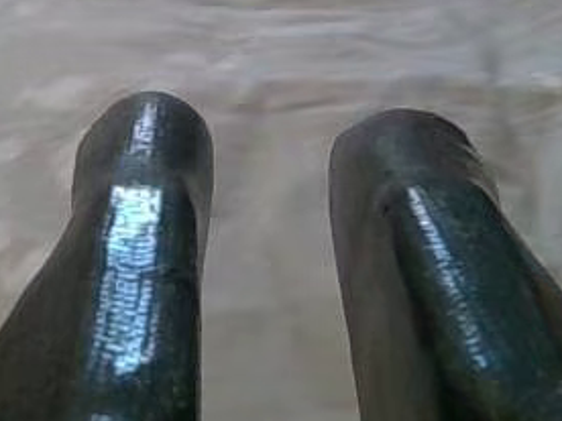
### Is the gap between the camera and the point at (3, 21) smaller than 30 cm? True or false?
False

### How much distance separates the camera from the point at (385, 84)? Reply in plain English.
Somewhere near 45.2 cm.

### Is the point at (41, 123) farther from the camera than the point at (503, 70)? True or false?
False

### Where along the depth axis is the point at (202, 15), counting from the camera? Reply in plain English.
48.6 cm.

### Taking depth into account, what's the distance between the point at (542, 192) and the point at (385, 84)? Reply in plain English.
About 10.1 cm.

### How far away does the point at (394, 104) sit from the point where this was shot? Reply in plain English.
Its depth is about 44.1 cm.

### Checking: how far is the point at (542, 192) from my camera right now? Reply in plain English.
Looks like 40.6 cm.

